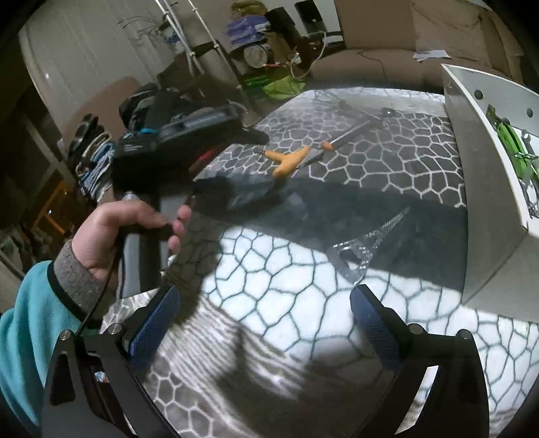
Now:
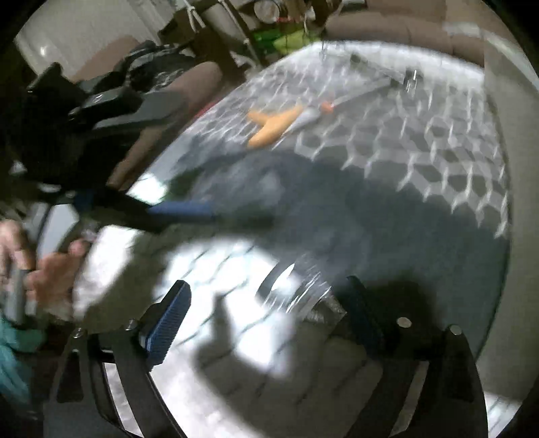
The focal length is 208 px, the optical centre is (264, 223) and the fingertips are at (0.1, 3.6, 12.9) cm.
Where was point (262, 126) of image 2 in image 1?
[280, 161]
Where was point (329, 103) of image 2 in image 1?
[328, 141]
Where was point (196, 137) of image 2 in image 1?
[220, 172]
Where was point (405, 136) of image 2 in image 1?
[384, 158]
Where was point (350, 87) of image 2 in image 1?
[341, 127]
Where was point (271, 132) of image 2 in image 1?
[289, 165]
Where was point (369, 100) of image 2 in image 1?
[357, 135]
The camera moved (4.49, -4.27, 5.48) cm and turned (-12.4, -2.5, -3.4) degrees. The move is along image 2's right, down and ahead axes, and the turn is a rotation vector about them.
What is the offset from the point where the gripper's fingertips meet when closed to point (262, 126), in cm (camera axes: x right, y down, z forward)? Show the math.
Match in image 1: (280, 161)
Lens distortion: small
With the camera's turn undone = (280, 161) rotated by (12.4, 2.5, 3.4) degrees = (297, 109)
Parallax in x = 297 - 262 = 35 px
Pixels from centre = 297 - 264 = 33 px
Depth = (focal length * move right - pixels from centre * move ahead) / parallax = (208 * 4.49 - 33 * 5.48) / 35 = (933.92 - 180.84) / 35 = 753.08 / 35 = 21.5 cm
Right of the camera ~ -0.2 cm
Down from the camera ~ -10.9 cm
From the fingertips = (right, down, depth) - fingertips = (-0.2, -10.9, 21.5) - (0.1, 3.6, 12.9) = (-0.3, -14.5, 8.6) cm
Would closing now pinch that exact spot? no
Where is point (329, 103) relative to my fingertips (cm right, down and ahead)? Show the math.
Match in image 1: (328, 141)
Lens distortion: significant, but it mostly cancels in the depth
With the camera's turn undone = (328, 141) rotated by (12.4, 2.5, 3.4) degrees = (353, 86)
Parallax in x = 353 - 329 = 24 px
Pixels from centre = 353 - 264 = 89 px
Depth = (focal length * move right - pixels from centre * move ahead) / parallax = (208 * 4.49 - 89 * 5.48) / 24 = (933.92 - 487.72) / 24 = 446.2 / 24 = 18.6 cm
Right of the camera ~ 6.9 cm
Down from the camera ~ -12.7 cm
From the fingertips = (right, down, depth) - fingertips = (6.9, -12.7, 18.6) - (0.1, 3.6, 12.9) = (6.8, -16.3, 5.7) cm
Would closing now pinch that exact spot? no
